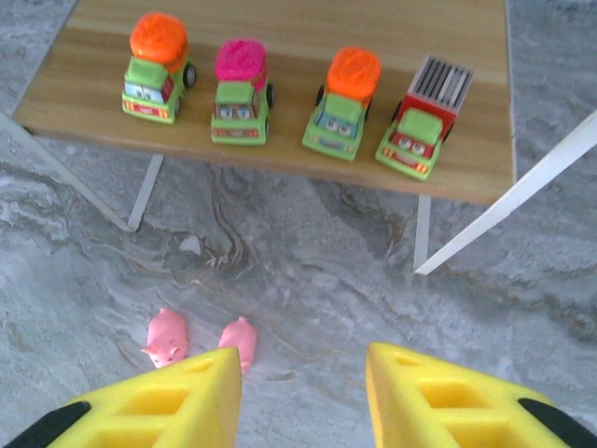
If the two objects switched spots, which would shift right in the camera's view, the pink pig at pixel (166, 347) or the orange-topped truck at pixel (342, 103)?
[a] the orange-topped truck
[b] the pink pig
[b] the pink pig
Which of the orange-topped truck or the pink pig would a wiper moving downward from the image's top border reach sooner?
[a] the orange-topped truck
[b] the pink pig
[a] the orange-topped truck
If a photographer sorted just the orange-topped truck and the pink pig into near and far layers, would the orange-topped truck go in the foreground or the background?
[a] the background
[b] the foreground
[b] the foreground
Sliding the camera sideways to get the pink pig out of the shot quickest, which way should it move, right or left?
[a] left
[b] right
[b] right
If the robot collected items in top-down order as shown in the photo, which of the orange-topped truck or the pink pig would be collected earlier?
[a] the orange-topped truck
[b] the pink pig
[a] the orange-topped truck
